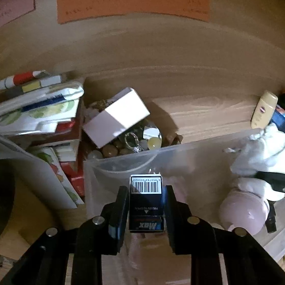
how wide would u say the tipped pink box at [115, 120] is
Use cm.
3.3 cm.
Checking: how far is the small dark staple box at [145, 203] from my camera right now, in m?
0.117 m.
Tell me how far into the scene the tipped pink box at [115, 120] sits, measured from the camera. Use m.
0.166 m.
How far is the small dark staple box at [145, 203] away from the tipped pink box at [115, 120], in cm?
9.4 cm.
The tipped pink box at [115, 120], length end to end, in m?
0.070 m.
